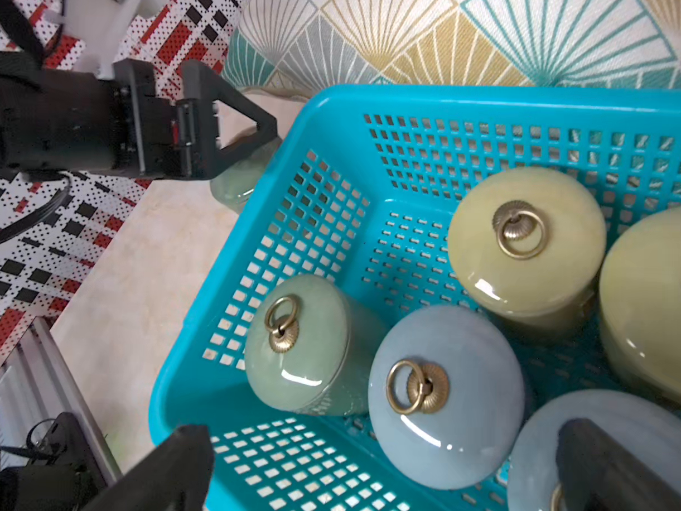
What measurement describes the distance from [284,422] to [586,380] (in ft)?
0.696

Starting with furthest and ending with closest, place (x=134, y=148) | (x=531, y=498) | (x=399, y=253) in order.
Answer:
(x=399, y=253)
(x=134, y=148)
(x=531, y=498)

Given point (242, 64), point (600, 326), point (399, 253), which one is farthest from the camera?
point (242, 64)

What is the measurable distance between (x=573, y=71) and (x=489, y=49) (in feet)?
0.163

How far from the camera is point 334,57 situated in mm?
302

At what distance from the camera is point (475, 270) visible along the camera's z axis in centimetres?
19.2

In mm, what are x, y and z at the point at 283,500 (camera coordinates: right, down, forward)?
(-29, 123, 211)

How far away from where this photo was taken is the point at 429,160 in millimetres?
284

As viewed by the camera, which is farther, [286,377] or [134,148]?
[134,148]

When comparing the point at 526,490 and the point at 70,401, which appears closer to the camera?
the point at 526,490

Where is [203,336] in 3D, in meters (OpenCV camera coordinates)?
(-0.091, 0.050, 0.267)

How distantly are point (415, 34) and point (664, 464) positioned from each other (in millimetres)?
250

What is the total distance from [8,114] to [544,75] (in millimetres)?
288

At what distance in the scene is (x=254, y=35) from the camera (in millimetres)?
351

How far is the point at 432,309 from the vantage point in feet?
0.652

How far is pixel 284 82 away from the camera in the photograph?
0.359 m

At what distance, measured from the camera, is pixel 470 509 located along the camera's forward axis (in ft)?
0.755

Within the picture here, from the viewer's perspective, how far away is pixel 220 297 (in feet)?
0.891

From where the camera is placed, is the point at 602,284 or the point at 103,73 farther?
the point at 103,73

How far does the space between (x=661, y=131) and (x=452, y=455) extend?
0.580 feet

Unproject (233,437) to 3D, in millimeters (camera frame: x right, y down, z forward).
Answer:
(-67, 109, 255)

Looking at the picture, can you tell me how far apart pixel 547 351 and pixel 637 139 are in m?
0.132

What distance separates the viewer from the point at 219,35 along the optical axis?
2.204 ft
